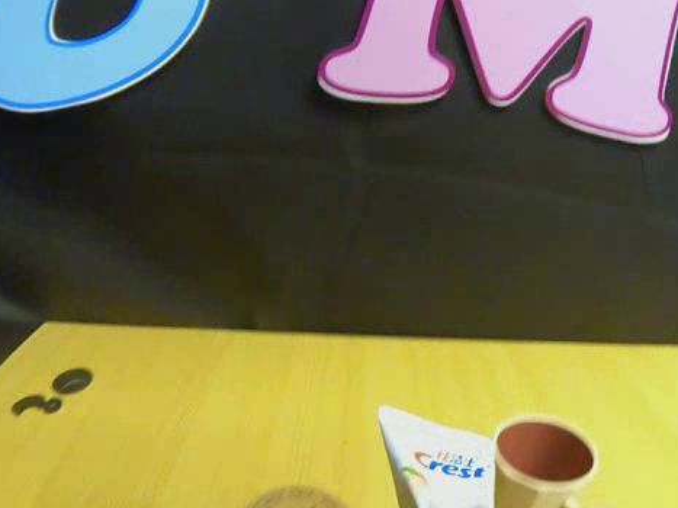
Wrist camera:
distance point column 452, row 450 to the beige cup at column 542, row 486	14.1 centimetres
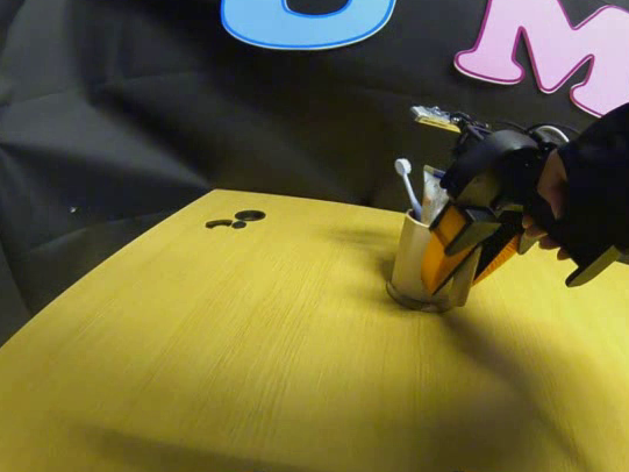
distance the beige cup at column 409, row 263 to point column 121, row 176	60.0 centimetres
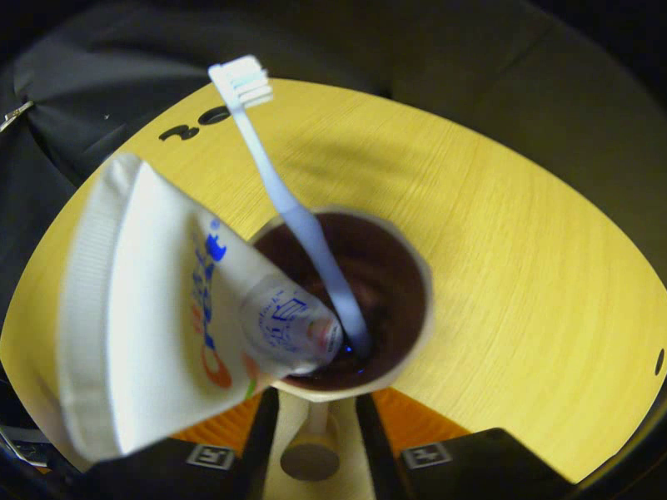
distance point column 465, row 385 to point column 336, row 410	9.8 centimetres
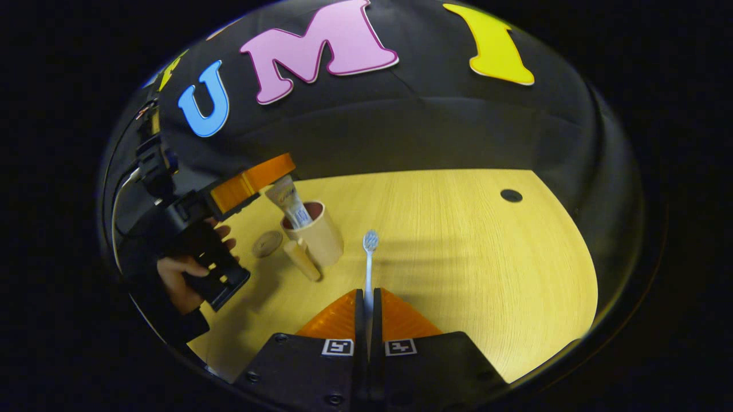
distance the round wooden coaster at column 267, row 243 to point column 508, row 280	47.5 centimetres
